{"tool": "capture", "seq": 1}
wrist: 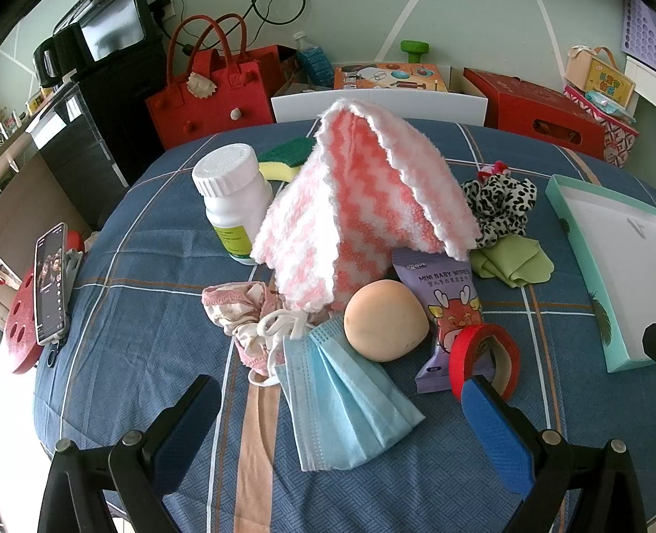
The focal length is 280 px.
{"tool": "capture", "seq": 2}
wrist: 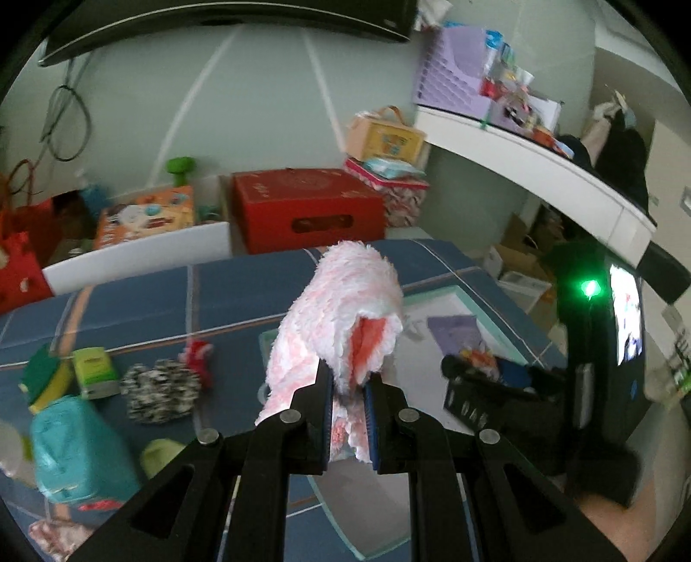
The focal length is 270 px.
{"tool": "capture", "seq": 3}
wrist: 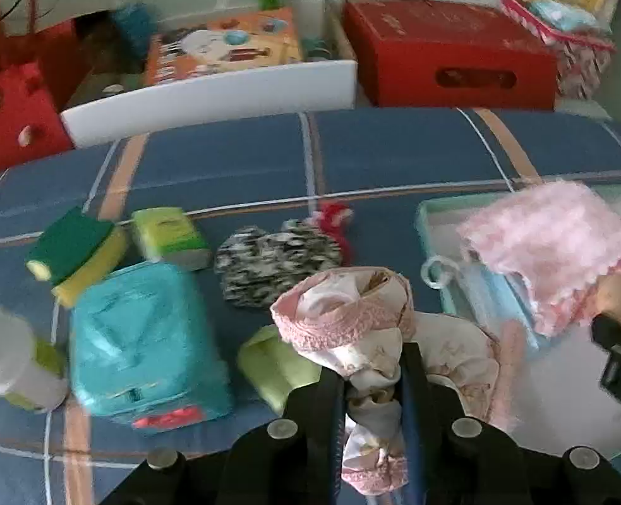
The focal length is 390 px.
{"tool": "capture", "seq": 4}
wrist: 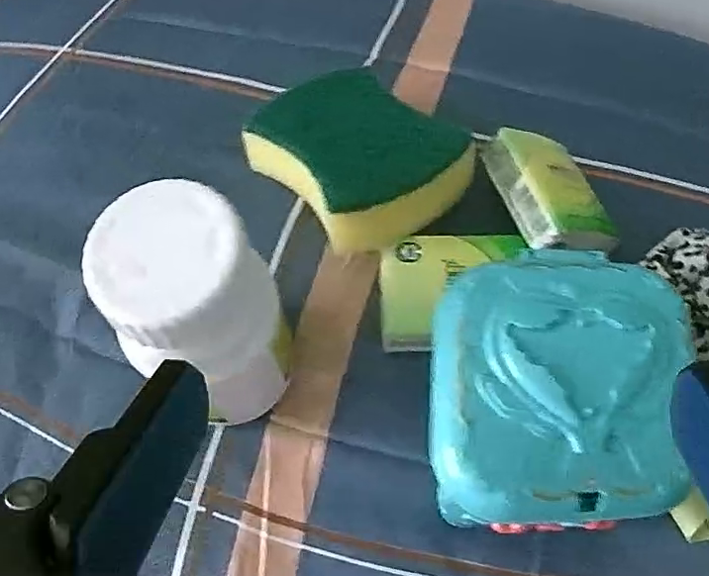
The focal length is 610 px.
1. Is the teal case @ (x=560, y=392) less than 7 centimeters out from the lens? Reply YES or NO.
NO
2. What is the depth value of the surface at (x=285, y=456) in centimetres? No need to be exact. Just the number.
24
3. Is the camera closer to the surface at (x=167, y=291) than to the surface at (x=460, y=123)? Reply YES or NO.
YES
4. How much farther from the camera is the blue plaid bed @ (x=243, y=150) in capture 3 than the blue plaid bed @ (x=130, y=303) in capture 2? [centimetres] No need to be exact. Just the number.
11
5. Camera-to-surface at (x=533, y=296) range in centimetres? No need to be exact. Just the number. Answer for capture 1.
20
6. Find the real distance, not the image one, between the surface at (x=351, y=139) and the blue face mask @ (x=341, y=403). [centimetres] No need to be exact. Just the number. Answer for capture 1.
15
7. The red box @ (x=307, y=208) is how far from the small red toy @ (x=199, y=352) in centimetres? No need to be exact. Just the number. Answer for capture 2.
38
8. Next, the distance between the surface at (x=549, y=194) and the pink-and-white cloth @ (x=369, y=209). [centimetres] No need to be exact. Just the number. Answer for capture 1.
27
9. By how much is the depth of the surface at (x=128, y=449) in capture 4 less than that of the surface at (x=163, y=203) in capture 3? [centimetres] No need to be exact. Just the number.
27
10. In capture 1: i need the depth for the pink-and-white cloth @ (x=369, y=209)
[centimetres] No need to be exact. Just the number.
16
